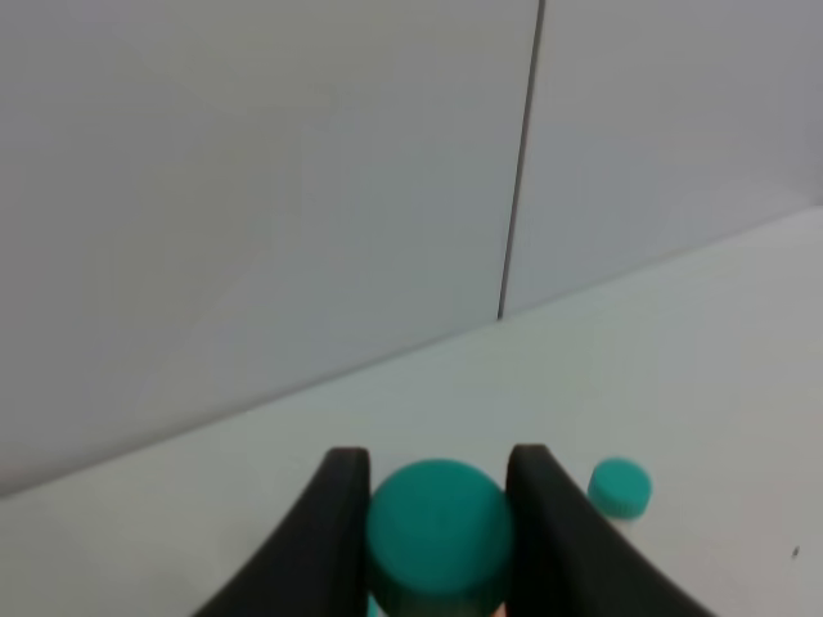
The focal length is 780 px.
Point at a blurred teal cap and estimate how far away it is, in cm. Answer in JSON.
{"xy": [437, 532], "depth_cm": 10.4}
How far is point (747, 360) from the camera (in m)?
0.55
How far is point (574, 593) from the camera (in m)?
0.08
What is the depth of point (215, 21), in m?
0.34
